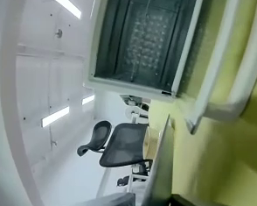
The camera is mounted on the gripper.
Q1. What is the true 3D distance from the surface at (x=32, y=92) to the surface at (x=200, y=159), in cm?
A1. 365.7 centimeters.

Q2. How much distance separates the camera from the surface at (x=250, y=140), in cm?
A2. 9.3 centimeters.

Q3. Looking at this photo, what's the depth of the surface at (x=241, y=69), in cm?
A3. 11.3 centimeters.

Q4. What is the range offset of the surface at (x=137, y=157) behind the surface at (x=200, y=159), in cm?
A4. 44.1 centimeters.

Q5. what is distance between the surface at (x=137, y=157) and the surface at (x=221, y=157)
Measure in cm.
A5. 53.5 centimeters.

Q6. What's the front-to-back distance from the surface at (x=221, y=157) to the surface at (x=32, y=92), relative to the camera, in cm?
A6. 279.7 centimeters.

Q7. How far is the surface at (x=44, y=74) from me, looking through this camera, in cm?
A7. 324.3 centimeters.

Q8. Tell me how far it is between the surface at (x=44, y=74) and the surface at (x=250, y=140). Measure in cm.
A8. 396.8 centimeters.

